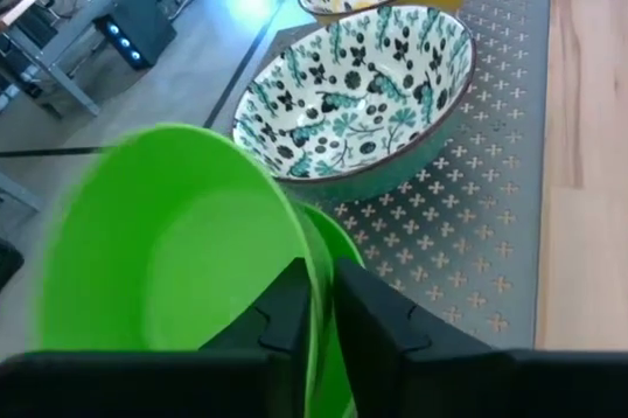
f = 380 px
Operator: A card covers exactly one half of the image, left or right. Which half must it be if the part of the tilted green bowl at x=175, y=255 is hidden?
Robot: Left
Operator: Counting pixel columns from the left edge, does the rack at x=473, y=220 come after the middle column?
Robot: Yes
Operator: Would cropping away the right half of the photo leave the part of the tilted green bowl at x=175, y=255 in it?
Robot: Yes
